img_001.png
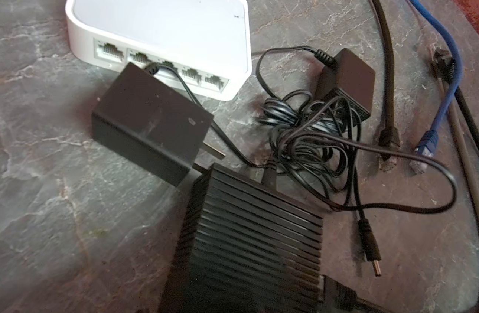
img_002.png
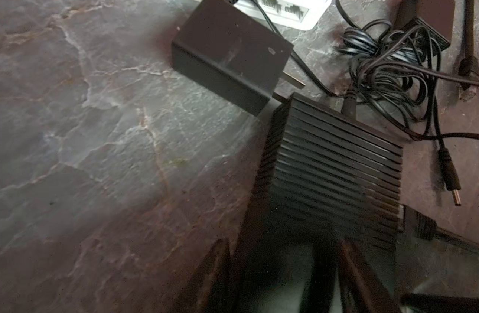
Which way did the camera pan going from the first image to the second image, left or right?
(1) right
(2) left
2
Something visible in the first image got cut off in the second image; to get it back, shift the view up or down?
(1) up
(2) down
1
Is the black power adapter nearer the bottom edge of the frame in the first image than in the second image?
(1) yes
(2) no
1
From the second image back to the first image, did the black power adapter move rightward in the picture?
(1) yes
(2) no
2
